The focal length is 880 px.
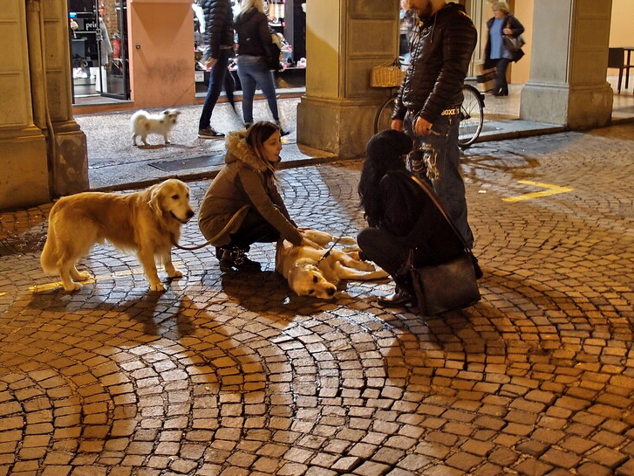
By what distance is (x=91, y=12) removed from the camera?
1603 cm

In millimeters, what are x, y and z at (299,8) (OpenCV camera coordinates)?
(-382, -5023, 19285)

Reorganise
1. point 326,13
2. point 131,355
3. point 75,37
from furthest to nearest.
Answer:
point 75,37 > point 326,13 > point 131,355

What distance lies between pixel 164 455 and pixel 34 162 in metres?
4.97

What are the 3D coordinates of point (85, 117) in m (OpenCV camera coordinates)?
(-3.65, -1.90, 13.90)

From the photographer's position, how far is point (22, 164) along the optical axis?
8021mm

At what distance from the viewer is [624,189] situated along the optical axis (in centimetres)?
888

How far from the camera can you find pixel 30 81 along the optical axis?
8.01m

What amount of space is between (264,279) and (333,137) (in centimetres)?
476

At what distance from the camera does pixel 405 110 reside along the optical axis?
6.58 meters

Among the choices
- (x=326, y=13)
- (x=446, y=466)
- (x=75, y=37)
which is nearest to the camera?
(x=446, y=466)

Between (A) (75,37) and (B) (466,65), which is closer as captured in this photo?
(B) (466,65)

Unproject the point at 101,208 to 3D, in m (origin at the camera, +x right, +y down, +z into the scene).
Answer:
(-1.41, -0.19, 5.76)

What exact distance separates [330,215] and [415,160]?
1.54 meters

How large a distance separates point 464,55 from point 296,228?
1.64m

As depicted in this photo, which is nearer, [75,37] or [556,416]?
[556,416]

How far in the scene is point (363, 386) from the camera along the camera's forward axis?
4464 mm

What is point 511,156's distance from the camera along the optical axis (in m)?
10.9

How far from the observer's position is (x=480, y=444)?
386cm

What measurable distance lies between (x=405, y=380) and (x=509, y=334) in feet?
2.96

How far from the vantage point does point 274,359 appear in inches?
189

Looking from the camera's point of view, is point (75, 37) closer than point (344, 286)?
No

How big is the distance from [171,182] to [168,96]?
393 inches
